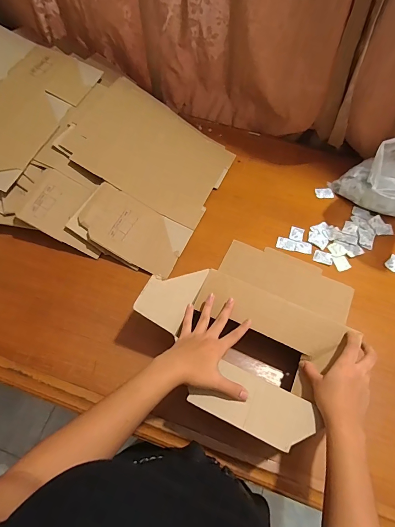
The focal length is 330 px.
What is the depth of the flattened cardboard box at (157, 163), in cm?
77.3
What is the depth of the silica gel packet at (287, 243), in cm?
70.9
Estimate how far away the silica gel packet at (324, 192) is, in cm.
79.0
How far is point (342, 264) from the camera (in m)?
0.687
